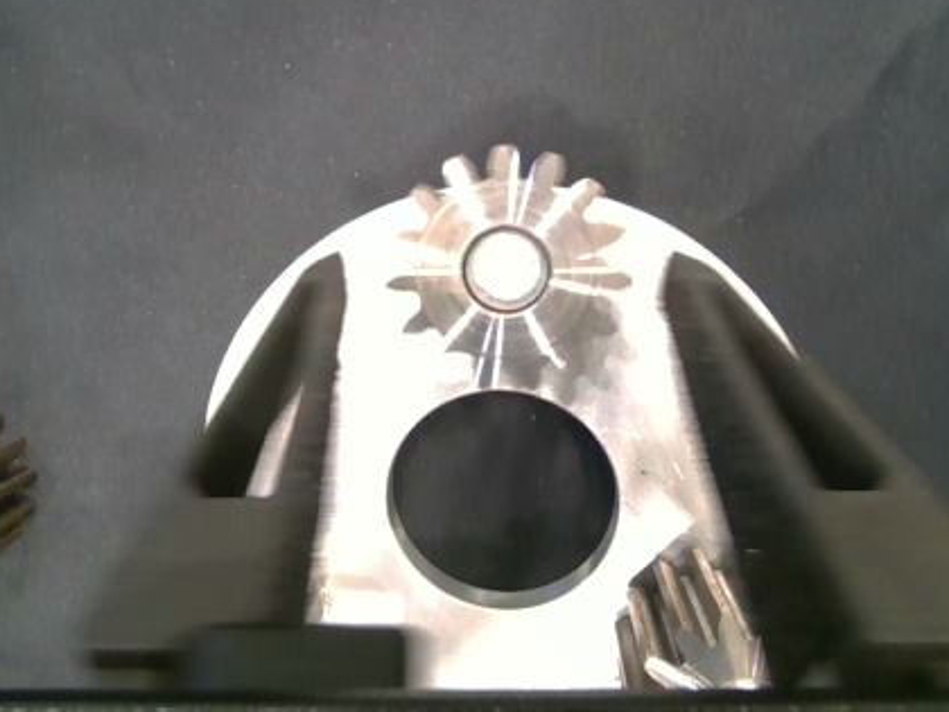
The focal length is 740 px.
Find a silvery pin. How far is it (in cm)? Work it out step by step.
Location: (500, 265)
Endpoints: (506, 224), (506, 313)
Span in the image = 313 - 224 = 89 px
Actual span ≈ 1.4 cm
Depth = focal length × actual span / span in the image = 740 × 1.4 / 89 = 11.6 cm
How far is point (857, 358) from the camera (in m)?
0.153
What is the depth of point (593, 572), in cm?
15.6
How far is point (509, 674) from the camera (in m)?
0.163
